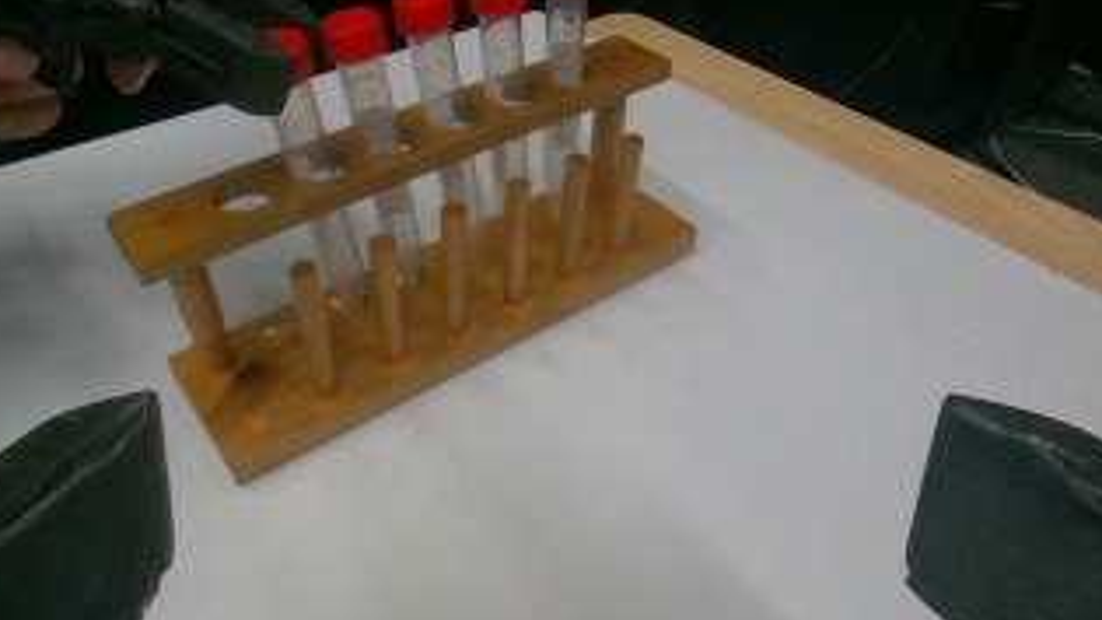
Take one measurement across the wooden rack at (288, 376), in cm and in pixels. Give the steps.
Real size: about 19.4 cm
Edges: (194, 340), (638, 141)
Size in the image = sqrt((638 - 194)^2 + (340 - 141)^2) = 487 px
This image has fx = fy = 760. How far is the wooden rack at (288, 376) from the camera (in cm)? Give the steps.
Depth = focal length * real size / size in the image = 760 * 19.4 / 487 = 30.3 cm
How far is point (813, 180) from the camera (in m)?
0.416
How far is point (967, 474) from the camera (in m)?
0.077
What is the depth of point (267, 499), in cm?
28.0
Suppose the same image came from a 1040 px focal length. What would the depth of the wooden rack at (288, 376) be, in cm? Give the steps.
Depth = focal length * real size / size in the image = 1040 * 19.4 / 487 = 41.4 cm
